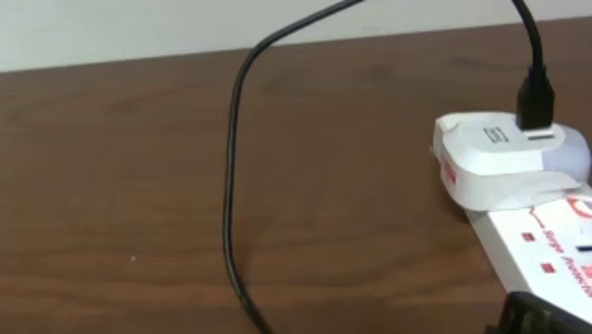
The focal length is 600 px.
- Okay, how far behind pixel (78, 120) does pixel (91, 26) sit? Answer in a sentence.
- That's about 8.2 centimeters.
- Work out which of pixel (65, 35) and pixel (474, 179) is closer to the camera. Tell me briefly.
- Going with pixel (474, 179).
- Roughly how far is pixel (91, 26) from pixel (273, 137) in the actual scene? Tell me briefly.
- Somewhere around 25.7 centimeters.
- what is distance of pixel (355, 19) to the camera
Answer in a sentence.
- Its depth is about 61.4 centimeters.
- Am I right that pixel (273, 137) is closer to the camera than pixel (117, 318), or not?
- No.
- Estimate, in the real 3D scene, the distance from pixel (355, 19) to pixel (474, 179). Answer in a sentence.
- They're about 31.6 centimeters apart.
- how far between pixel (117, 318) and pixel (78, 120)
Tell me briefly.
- Best guess: 24.1 centimeters.
